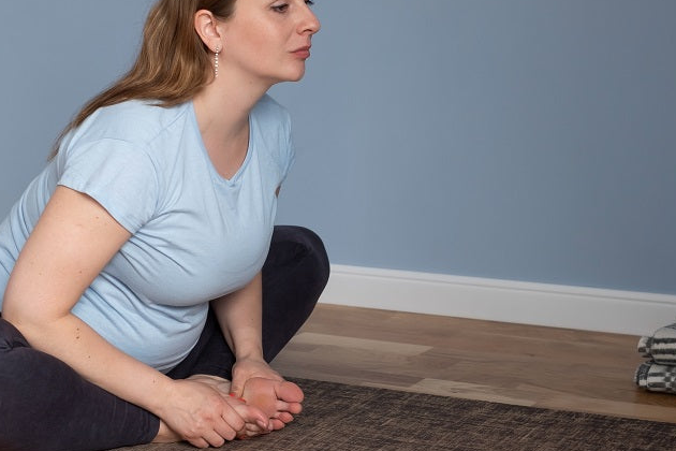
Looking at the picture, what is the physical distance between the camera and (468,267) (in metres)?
3.14

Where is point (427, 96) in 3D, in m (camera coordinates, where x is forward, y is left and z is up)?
(3.11, -0.23, 0.33)

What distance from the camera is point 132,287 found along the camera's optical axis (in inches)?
77.6

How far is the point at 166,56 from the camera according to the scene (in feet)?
6.45

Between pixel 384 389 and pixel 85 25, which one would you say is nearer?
pixel 384 389

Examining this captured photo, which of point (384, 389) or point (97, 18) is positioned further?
point (97, 18)

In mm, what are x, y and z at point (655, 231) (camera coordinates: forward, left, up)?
(2947, -761, -14)

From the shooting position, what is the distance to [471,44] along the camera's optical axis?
3.06 metres

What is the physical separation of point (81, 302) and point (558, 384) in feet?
3.38

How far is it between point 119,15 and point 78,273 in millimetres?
1754

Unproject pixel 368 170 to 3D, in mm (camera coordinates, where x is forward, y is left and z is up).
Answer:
(3197, -80, 145)

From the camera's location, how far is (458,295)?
124 inches

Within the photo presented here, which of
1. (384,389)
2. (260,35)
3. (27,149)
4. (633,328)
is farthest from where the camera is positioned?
(27,149)

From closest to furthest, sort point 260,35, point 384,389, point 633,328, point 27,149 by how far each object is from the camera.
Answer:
point 260,35
point 384,389
point 633,328
point 27,149

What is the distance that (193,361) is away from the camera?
2.25 m

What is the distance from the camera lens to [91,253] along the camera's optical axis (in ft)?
5.92

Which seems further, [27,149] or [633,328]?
[27,149]

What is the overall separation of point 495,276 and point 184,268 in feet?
4.42

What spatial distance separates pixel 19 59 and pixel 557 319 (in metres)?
1.73

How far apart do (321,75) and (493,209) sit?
1.88 ft

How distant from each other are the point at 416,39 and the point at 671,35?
0.62 metres

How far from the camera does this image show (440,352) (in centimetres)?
276

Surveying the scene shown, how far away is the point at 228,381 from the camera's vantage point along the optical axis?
85.4 inches
